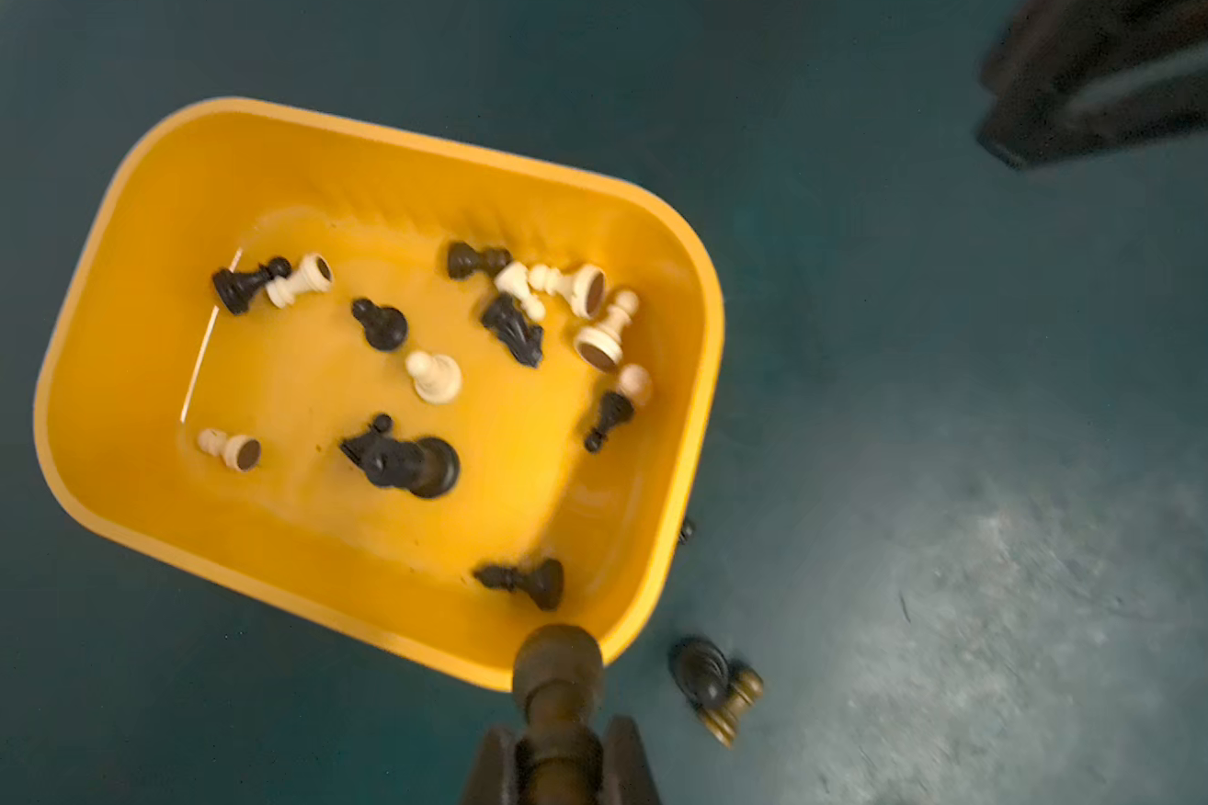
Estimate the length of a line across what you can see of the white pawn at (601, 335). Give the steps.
True size ≈ 3.2 cm
Edges: (592, 365), (616, 294)
Apparent size = √((616 - 592)² + (365 - 294)²) = 75 px
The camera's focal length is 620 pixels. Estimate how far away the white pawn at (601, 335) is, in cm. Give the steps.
Distance = focal length × true size / apparent size = 620 × 3.2 / 75 = 26.5 cm
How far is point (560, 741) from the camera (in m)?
0.09
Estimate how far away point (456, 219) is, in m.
0.26
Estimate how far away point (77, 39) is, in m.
0.34
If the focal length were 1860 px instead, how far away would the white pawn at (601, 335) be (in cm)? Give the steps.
Distance = focal length × true size / apparent size = 1860 × 3.2 / 75 = 79.4 cm
